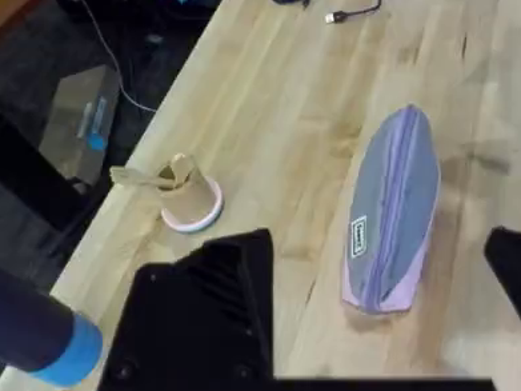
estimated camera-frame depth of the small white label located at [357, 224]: 48 centimeters
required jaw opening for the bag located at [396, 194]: 8 centimeters
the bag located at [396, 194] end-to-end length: 21 centimeters
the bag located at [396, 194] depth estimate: 45 centimeters
